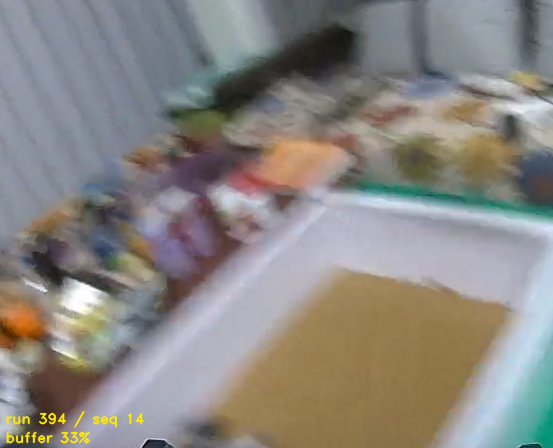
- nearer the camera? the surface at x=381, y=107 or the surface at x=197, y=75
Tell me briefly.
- Pretty sure it's the surface at x=381, y=107.
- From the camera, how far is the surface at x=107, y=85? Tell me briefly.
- The camera is 1.82 metres from the surface at x=107, y=85.
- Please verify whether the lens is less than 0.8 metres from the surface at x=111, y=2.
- no
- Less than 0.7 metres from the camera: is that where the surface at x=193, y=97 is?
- no
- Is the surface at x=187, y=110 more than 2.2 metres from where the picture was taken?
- no
